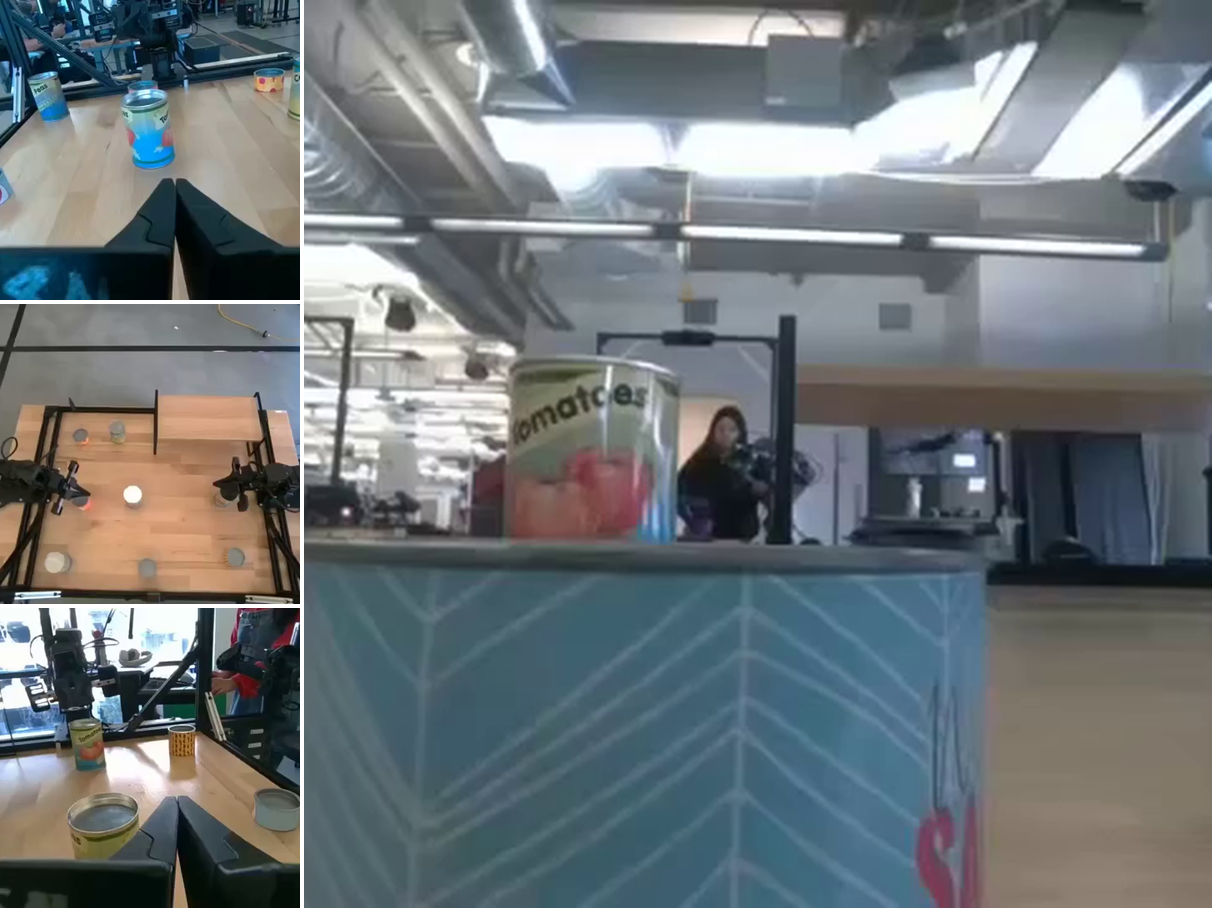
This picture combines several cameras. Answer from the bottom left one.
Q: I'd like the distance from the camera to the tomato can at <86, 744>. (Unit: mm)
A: 554
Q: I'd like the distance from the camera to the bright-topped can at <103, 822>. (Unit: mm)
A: 241
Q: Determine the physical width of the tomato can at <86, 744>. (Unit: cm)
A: 6.5
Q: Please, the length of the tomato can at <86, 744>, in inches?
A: 4.3
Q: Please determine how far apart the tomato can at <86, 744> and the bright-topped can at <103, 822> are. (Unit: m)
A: 0.337
